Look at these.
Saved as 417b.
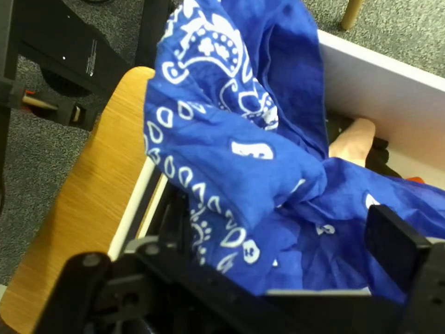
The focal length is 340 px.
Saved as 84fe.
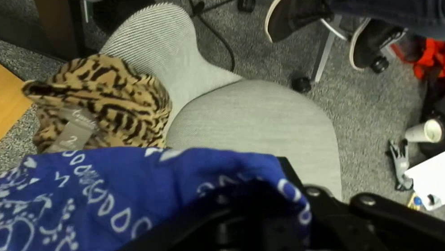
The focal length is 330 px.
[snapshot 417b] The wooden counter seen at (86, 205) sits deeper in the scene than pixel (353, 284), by 13.7 centimeters.
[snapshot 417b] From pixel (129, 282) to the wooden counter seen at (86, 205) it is 25.9 centimeters.
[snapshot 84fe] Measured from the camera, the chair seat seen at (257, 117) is 70.4 centimeters away.
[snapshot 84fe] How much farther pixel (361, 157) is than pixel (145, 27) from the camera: 105.7 centimeters.
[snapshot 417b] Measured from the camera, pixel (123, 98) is 34.1 centimeters away.
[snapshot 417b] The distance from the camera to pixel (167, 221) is 13.7 centimeters.
